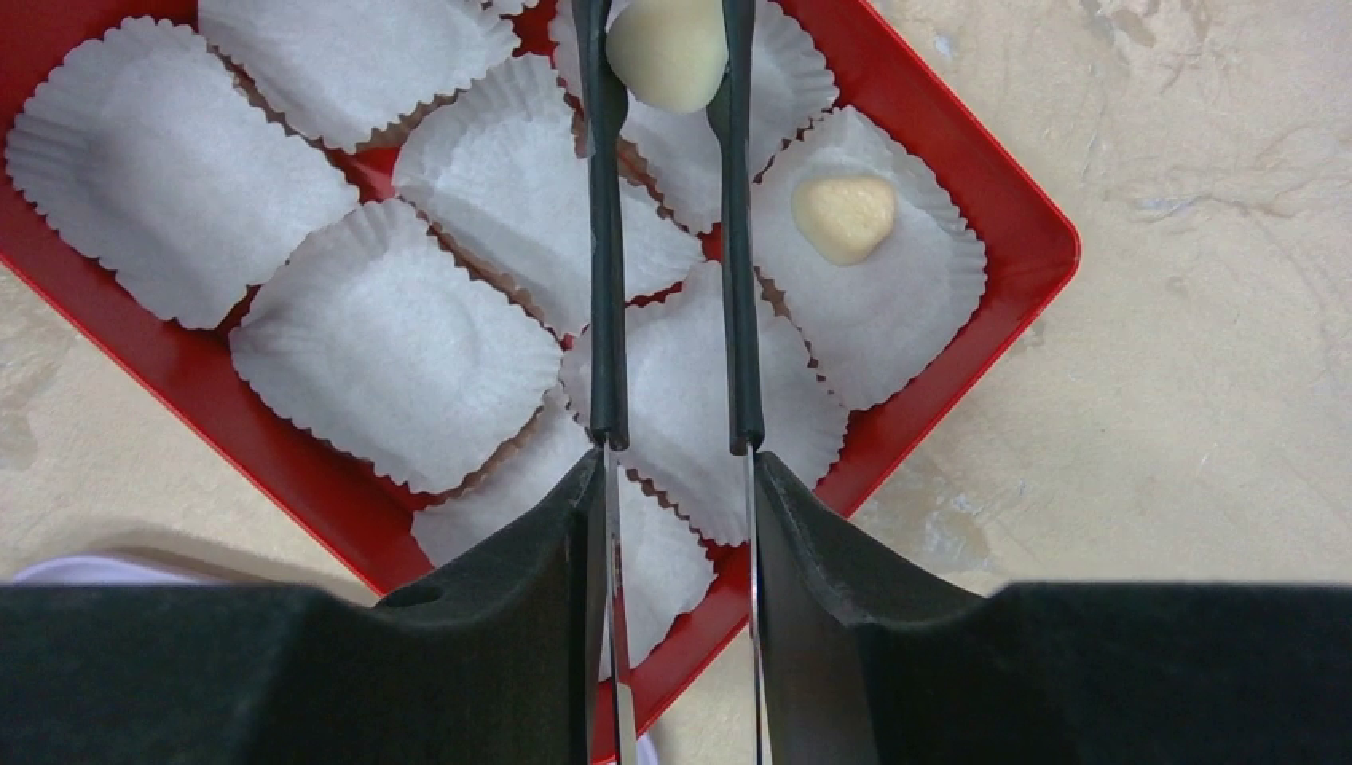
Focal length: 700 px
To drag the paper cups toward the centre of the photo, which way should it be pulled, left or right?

right

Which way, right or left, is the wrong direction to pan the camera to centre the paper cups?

right

